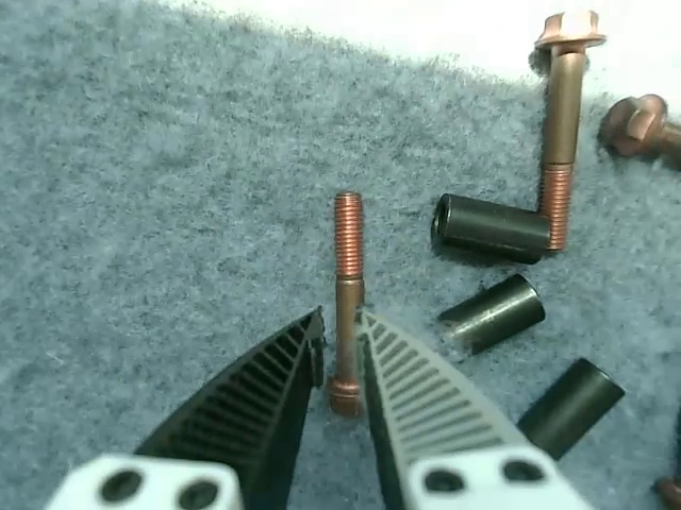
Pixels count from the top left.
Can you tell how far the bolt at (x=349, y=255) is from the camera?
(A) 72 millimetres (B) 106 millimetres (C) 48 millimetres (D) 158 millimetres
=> D
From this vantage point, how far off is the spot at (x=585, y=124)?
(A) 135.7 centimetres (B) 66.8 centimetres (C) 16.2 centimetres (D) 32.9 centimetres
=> C
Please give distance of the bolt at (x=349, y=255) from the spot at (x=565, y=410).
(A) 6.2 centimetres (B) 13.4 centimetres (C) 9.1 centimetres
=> C
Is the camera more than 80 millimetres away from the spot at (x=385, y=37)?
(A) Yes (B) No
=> A
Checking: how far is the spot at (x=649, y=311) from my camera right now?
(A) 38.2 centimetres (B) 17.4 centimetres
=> B
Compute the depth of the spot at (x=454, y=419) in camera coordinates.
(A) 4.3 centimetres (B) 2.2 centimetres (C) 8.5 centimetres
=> C
